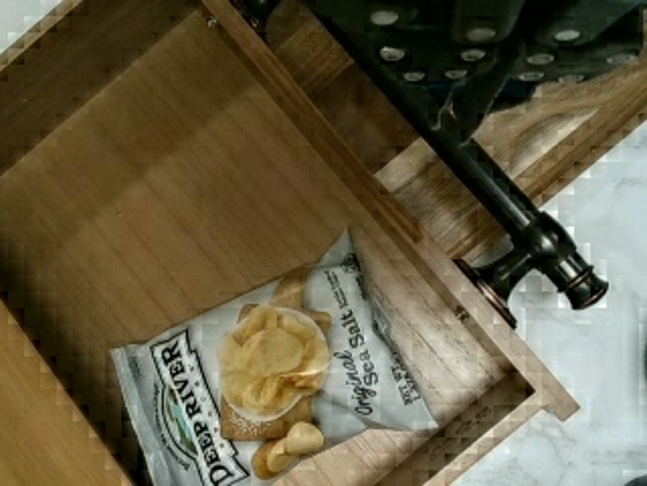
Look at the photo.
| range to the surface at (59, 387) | 32.5 centimetres |
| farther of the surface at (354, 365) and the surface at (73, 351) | the surface at (73, 351) |
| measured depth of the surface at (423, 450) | 38.6 centimetres |
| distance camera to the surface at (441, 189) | 43.1 centimetres |
